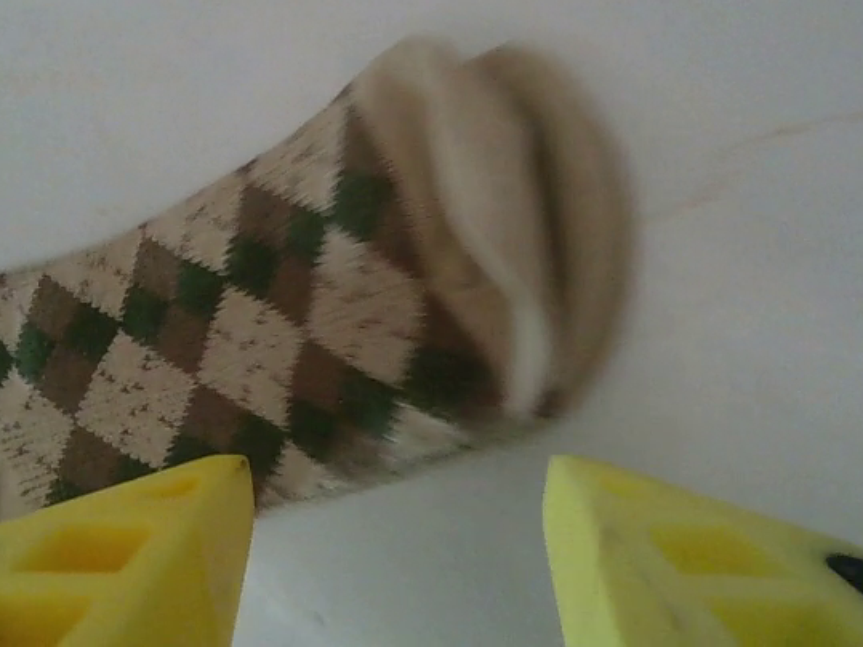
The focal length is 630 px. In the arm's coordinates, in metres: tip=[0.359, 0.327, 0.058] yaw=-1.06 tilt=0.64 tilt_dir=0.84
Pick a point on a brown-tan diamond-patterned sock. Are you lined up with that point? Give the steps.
Brown-tan diamond-patterned sock: at (381, 295)
Spot straight below the gripper: (438, 451)
Error right in the picture ≈ -0.011 m
Error up in the picture ≈ 0.031 m
Picture right, in the arm's axes = (cos(yaw), sin(yaw)) = (cos(-1.06), sin(-1.06)) = (0.489, -0.872)
Picture up, in the arm's axes = (-sin(yaw), cos(yaw)) = (0.872, 0.489)
Move = error right · picture right + error up · picture up = -0.011 · (0.489, -0.872) + 0.031 · (0.872, 0.489) = (0.022, 0.025) m
Goal = tip + move = (0.359, 0.327) + (0.022, 0.025) = (0.381, 0.352) m
Distance to move = √(0.022² + 0.025²) = 0.033 m
Lined up (within 0.02 m)? 0.033 ≥ 0.02, so no
